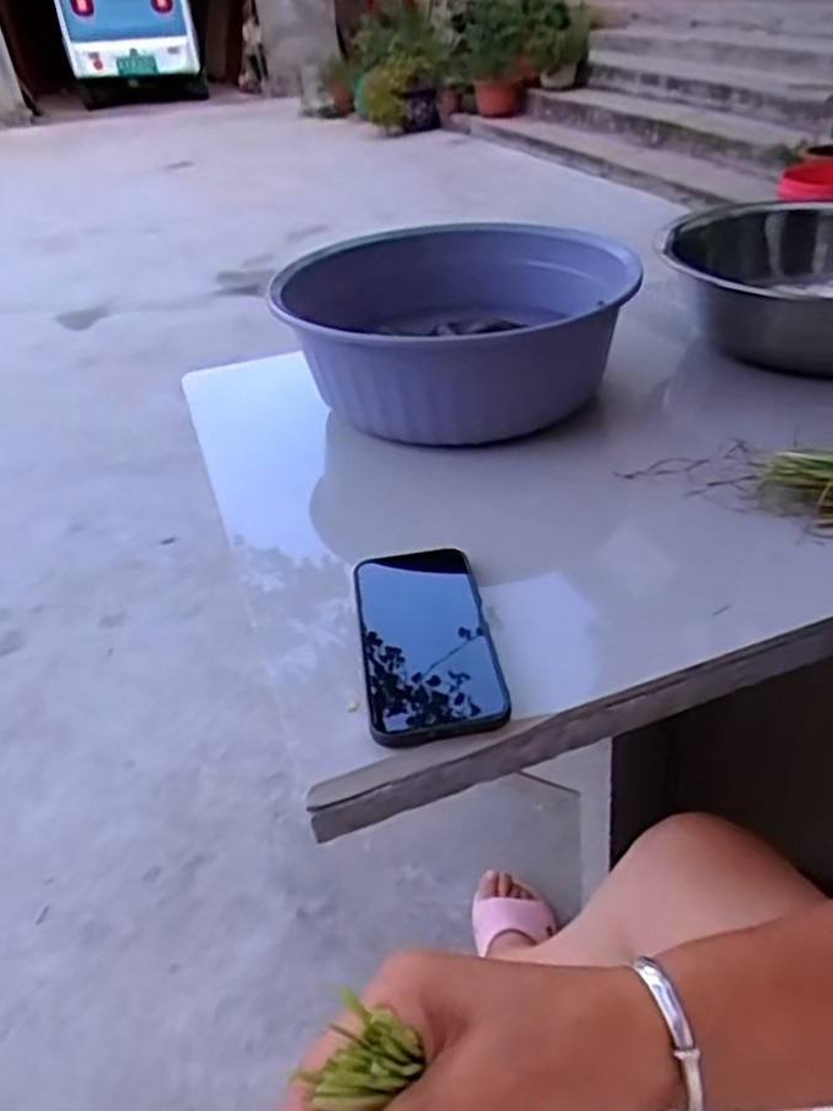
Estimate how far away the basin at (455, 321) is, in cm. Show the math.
Edge pixels: (267, 300), (643, 277)
Physical size ≈ 34.9 cm
Size in pixels = √((643 - 267)² + (300 - 277)²) = 377 px
Focal length ≈ 820 px
Depth = focal length · physical size / size in pixels = 820 · 34.9 / 377 = 75.9 cm
